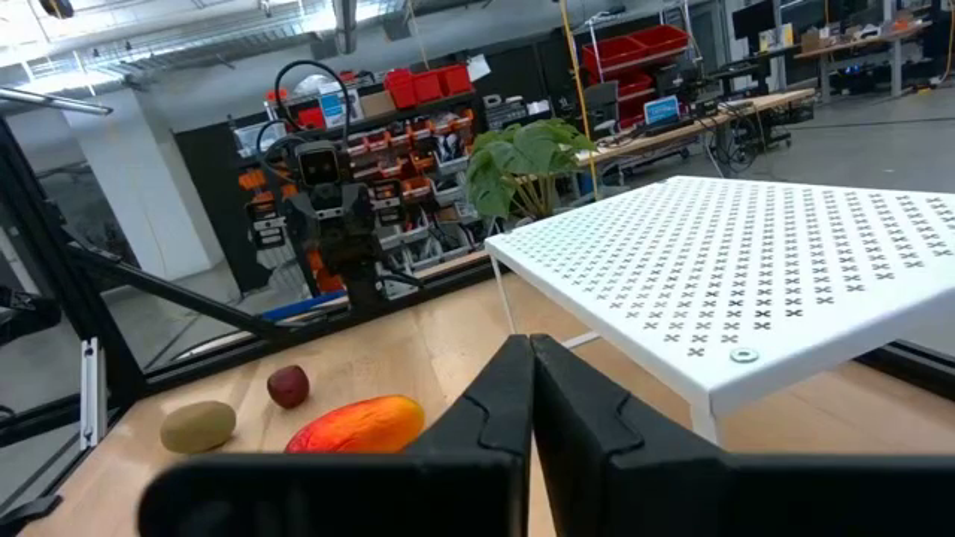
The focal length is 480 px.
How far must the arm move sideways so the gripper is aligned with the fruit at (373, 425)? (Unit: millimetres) 96mm left
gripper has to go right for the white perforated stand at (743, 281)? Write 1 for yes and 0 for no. 1
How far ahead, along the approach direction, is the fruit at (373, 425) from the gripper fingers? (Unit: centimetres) 22.4cm
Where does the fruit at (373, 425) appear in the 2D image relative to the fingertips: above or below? below
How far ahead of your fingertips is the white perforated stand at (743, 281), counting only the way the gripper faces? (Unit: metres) 0.124m
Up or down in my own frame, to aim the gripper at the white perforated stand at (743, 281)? down
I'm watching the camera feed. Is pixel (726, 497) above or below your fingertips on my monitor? below
